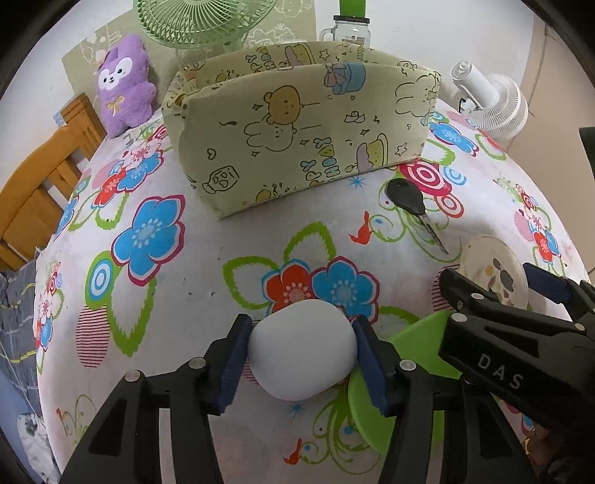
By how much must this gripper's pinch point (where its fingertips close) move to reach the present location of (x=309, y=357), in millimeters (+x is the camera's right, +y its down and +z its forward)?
(5, 9, -33)

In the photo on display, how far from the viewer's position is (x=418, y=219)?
0.529ft

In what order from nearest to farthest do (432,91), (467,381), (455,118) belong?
(467,381) < (432,91) < (455,118)

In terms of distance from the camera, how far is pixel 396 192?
0.559ft

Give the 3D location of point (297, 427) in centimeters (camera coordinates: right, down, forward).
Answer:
(-0.2, 9.1, 10.0)

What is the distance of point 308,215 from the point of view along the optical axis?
0.165 m

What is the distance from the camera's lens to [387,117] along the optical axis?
0.431ft

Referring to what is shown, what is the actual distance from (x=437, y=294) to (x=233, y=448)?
0.159 metres

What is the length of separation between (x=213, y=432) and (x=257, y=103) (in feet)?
0.600

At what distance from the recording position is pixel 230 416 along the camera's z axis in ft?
0.341

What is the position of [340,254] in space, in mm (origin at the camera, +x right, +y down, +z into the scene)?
(27, -4, 149)

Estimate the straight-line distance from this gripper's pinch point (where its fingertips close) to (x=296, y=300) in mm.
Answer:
12

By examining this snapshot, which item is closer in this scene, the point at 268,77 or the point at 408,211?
the point at 268,77

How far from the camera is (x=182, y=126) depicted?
8.9 centimetres

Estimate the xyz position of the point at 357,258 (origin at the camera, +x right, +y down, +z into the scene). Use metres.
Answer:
(0.038, -0.001, 0.147)

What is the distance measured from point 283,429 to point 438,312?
0.114 metres

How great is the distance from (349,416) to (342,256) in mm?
99

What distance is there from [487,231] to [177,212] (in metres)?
0.278

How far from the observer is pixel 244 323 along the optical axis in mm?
107

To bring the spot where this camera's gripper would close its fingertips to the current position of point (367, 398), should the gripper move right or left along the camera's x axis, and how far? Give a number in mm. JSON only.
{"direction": "right", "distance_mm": 35}

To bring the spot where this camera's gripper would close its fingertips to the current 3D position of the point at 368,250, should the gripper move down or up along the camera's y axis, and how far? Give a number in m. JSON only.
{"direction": "up", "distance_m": 0.041}

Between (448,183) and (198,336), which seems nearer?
(198,336)

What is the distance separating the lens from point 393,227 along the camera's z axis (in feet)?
0.515

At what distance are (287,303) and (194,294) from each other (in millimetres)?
64

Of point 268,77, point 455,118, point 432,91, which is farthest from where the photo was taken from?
point 455,118

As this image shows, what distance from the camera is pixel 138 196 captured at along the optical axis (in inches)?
7.75

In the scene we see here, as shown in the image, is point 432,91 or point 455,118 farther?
point 455,118
